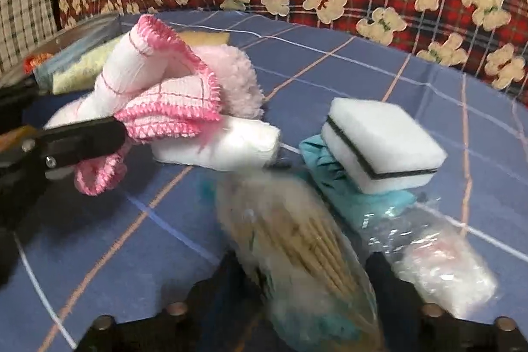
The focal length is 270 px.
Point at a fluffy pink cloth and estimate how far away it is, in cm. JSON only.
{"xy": [154, 84], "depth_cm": 10.1}
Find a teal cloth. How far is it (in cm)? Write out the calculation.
Position in the image: (358, 209)
Edges: (304, 162), (392, 217)
Apparent size = sqrt((392 - 304)^2 + (217 - 162)^2) = 104 px
Real size: about 6.2 cm
Distance from the camera = focal length * real size / apparent size = 270 * 6.2 / 104 = 16.1 cm
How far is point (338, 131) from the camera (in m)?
0.145
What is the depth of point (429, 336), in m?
0.062
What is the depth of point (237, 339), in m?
0.103
